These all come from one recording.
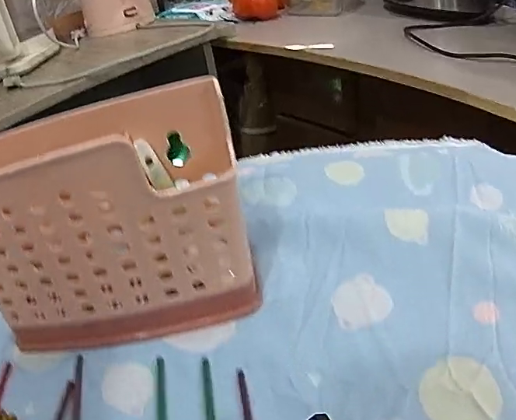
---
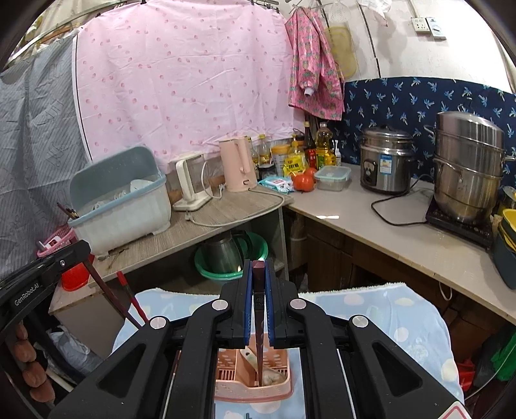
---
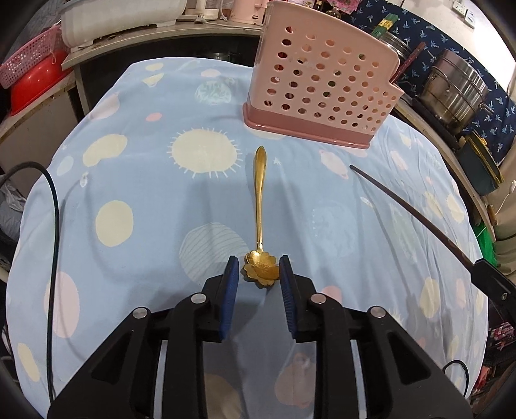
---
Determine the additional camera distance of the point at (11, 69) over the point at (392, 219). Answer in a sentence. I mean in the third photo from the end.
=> The depth gap between the point at (392, 219) and the farther point at (11, 69) is 42.1cm.
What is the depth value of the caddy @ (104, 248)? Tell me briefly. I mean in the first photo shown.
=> The range from the camera to the caddy @ (104, 248) is 27.1cm.
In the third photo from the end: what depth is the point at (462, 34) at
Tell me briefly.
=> The point at (462, 34) lies at roughly 77.1cm from the camera.
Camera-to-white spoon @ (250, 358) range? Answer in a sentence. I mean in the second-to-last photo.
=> The estimated depth of the white spoon @ (250, 358) from the camera is 21.8cm.
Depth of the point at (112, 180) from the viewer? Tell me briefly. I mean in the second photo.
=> From the lens, the point at (112, 180) is about 65.6cm away.
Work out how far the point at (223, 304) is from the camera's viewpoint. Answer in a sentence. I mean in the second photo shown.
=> The camera's distance to the point at (223, 304) comes out to 7.4cm.
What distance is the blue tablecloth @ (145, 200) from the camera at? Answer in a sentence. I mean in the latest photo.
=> The image puts the blue tablecloth @ (145, 200) at a depth of 13.3cm.
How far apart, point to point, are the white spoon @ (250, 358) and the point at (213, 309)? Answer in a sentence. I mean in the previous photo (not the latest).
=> The distance from the white spoon @ (250, 358) to the point at (213, 309) is 21.1cm.
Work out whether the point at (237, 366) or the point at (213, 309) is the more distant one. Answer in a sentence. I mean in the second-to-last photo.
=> Of the pair the point at (237, 366) and the point at (213, 309), the one farther out is the point at (237, 366).
